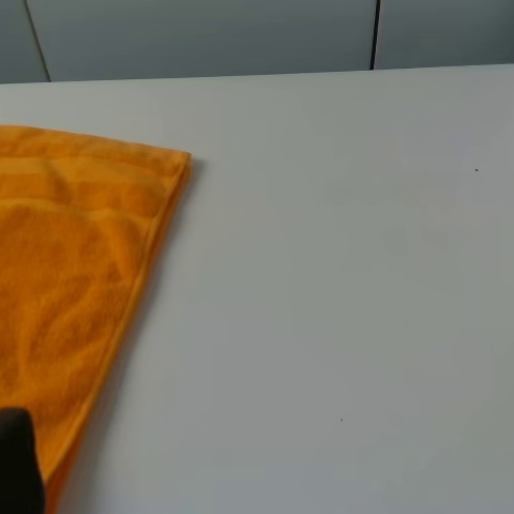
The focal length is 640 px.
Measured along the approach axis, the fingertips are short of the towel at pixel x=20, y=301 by 312 mm.
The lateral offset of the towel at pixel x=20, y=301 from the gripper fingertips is 173 mm to the left.
